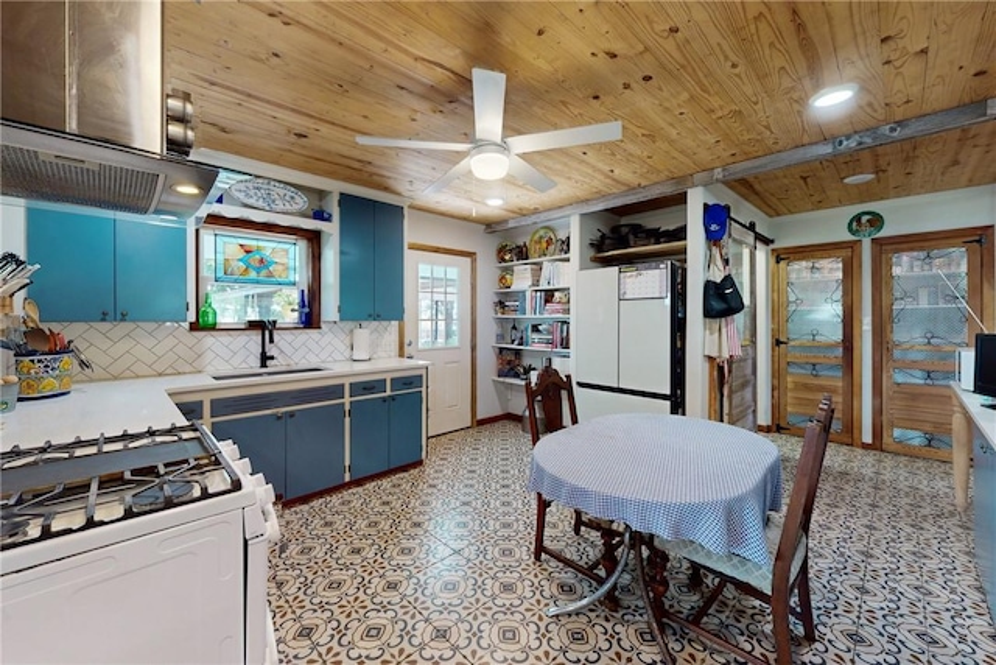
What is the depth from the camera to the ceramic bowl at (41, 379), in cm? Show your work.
Edge pixels: (15, 373), (74, 373)
True span parallel to the image plane ≈ 27.6 cm
Apparent span = 74 - 15 = 59 px
Focal length ≈ 410 px
Distance from the camera = focal length * true span / apparent span = 410 * 27.6 / 59 = 191.8 cm
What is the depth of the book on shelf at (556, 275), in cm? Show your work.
Edge pixels: (540, 274), (570, 275)
True span parallel to the image plane ≈ 32.5 cm
Apparent span = sqrt((570 - 540)^2 + (275 - 274)^2) = 30 px
Distance from the camera = focal length * true span / apparent span = 410 * 32.5 / 30 = 444.2 cm
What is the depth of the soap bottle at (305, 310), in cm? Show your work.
Edge pixels: (303, 288), (305, 327)
True span parallel to the image plane ≈ 33.3 cm
Apparent span = sqrt((305 - 303)^2 + (327 - 288)^2) = 39 px
Distance from the camera = focal length * true span / apparent span = 410 * 33.3 / 39 = 350.1 cm
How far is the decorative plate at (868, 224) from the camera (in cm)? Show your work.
Edge pixels: (846, 224), (885, 224)
True span parallel to the image plane ≈ 37.7 cm
Apparent span = 885 - 846 = 39 px
Distance from the camera = focal length * true span / apparent span = 410 * 37.7 / 39 = 396.3 cm
